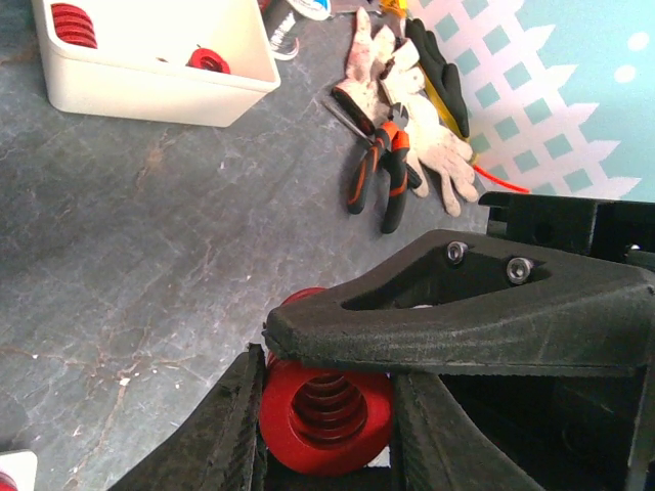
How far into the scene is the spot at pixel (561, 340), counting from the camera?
I'd estimate 8 cm.
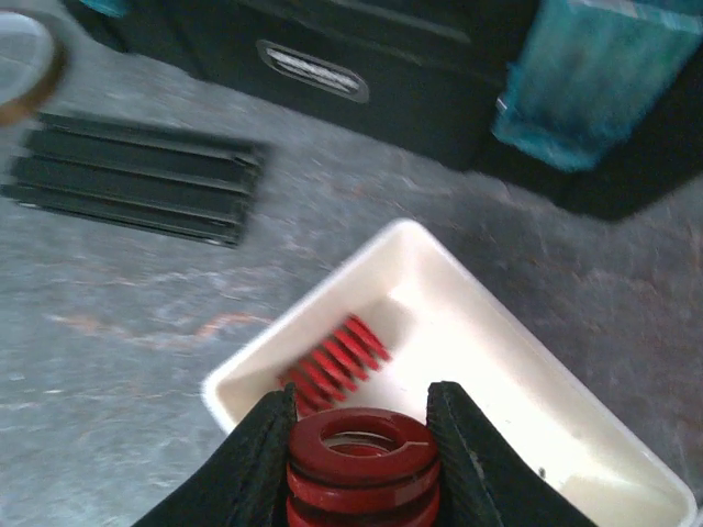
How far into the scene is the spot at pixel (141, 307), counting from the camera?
I'd estimate 26 cm.
